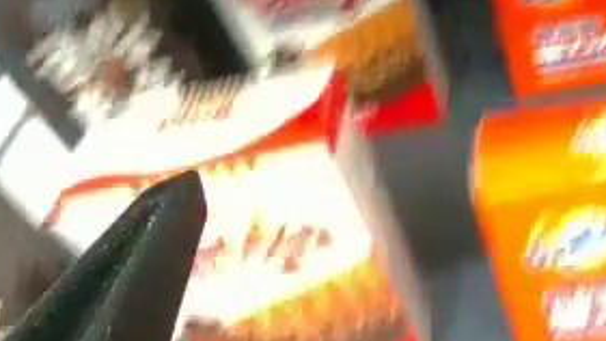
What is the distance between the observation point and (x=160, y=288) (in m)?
0.107

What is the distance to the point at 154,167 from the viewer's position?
0.721ft

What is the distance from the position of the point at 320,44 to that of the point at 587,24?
0.444ft

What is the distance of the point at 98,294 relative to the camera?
97 mm

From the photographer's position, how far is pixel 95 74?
0.397 meters

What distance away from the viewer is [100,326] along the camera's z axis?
8.9 cm

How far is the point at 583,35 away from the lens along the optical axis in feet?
1.151

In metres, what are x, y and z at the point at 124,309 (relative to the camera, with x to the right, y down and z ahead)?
(-0.022, 0.018, 0.094)

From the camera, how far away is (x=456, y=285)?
305mm

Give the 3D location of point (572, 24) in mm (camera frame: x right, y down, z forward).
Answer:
(137, -74, 348)

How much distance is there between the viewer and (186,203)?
0.391 feet

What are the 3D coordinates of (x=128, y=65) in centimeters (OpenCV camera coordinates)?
(-8.8, -5.3, 39.3)

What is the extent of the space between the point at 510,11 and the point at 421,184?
9.7 centimetres

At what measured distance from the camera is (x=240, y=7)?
357mm
